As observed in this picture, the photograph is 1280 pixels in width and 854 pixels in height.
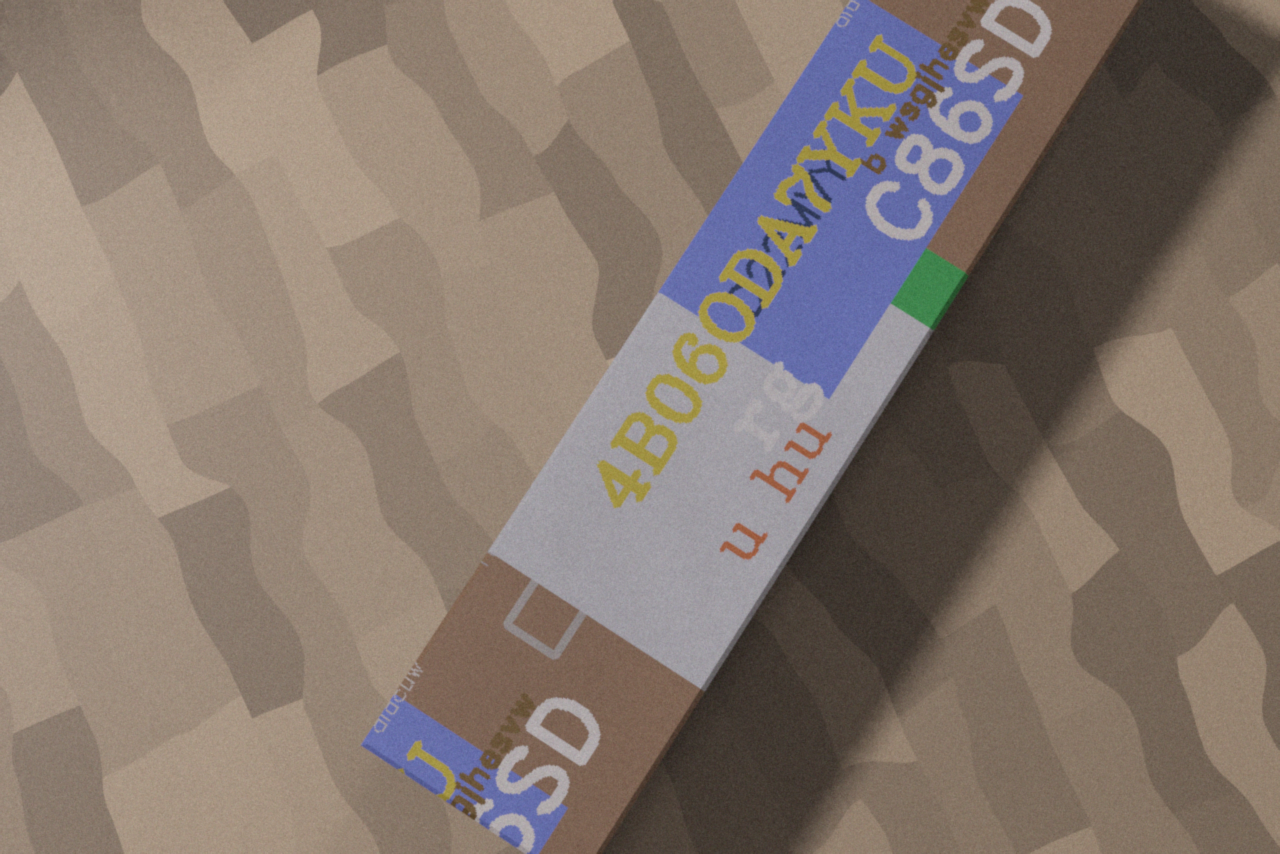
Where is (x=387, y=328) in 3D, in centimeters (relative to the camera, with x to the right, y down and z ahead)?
(-4.6, -1.8, 37.2)

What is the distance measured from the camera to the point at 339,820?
1.179 feet

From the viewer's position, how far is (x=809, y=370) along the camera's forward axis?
12.71 inches

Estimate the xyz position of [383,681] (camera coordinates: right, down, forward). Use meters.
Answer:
(-0.046, 0.046, 0.363)

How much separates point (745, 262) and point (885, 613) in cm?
7.7

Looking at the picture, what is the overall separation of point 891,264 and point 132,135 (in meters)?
0.147

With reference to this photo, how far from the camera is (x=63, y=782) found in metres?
0.360

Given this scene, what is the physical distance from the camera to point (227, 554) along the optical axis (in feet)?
1.200

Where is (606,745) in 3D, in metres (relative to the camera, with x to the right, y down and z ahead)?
(-0.005, 0.049, 0.314)

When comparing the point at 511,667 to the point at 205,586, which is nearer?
the point at 511,667

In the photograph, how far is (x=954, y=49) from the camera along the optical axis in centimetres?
33.1

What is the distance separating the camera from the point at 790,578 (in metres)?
0.366

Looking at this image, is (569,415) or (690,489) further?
(569,415)

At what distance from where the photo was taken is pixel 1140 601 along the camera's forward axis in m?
0.366

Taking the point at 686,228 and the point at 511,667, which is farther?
the point at 686,228

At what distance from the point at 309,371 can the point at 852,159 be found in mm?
109

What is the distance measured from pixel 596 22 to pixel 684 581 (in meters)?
0.119

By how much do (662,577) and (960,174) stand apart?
0.266 feet

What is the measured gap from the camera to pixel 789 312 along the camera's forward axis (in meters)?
0.324

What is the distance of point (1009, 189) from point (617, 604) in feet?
0.302

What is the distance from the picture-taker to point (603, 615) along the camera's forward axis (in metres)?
0.317
